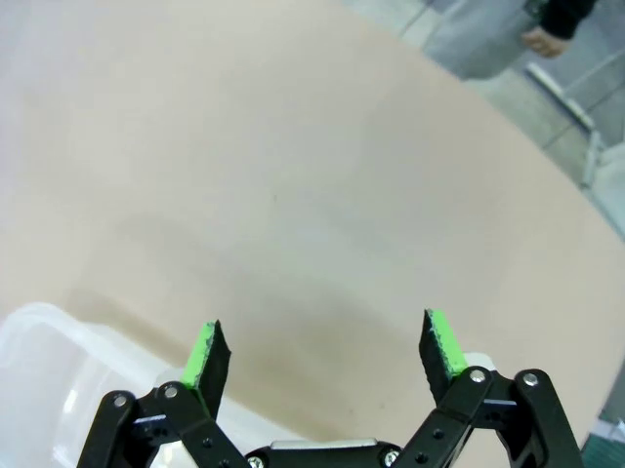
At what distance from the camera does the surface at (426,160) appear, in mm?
approximately 292 mm
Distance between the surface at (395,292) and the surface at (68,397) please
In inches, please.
approximately 11.7 in
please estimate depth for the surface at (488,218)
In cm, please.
approximately 29.5 cm
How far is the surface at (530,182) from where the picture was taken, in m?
approximately 0.306 m
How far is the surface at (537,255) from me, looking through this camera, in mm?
approximately 300 mm
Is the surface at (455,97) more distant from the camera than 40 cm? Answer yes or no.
no
